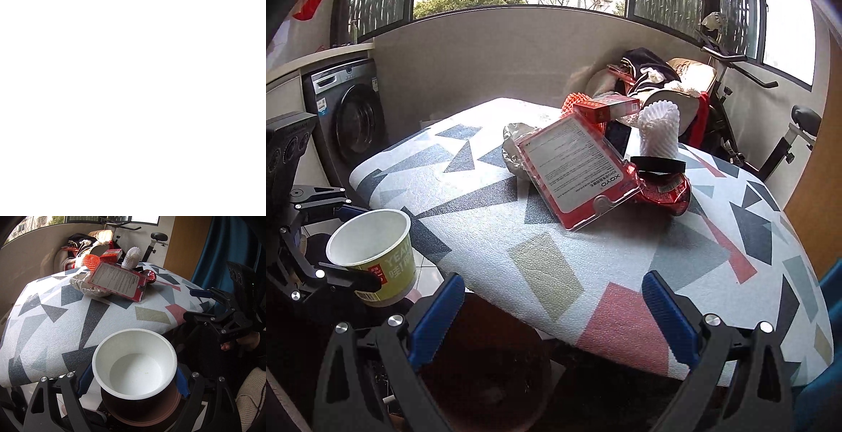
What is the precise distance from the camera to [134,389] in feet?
0.321

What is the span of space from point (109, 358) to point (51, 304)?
265 millimetres

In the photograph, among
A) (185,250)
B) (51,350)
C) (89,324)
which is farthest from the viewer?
(185,250)

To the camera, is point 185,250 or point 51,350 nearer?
point 51,350

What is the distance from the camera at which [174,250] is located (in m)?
0.627

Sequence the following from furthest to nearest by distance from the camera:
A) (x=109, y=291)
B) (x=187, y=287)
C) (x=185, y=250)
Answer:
(x=185, y=250), (x=187, y=287), (x=109, y=291)

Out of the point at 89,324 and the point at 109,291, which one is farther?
the point at 109,291

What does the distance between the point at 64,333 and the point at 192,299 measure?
0.432 m

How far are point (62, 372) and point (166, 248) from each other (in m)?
1.509

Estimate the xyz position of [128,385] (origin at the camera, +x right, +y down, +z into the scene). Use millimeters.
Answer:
(-4, 67, 103)

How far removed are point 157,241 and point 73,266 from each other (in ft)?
3.088

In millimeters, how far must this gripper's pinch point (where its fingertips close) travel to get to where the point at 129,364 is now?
15

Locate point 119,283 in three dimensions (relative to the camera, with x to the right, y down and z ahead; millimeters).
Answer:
(-37, -119, 267)

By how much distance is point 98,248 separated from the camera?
710 mm

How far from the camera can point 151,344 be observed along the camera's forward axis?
12.6 centimetres

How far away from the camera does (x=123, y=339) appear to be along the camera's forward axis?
12.9 centimetres

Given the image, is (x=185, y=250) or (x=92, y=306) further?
(x=185, y=250)

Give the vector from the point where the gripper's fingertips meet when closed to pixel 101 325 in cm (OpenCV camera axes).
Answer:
(-6.3, -3.6, 7.4)

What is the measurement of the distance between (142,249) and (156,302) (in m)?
1.359

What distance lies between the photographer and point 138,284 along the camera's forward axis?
0.941ft

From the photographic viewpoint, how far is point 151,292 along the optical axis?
333mm

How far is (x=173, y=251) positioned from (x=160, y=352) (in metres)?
0.896

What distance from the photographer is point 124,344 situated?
0.430 feet

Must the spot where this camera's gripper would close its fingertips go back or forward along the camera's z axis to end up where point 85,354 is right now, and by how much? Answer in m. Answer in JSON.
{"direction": "forward", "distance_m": 0.028}

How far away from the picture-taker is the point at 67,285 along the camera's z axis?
316 mm

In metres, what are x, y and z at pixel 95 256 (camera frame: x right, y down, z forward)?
(-0.132, -0.251, 0.289)

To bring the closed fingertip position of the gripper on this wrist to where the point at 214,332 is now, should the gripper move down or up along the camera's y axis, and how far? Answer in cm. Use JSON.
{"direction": "up", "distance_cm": 2.7}
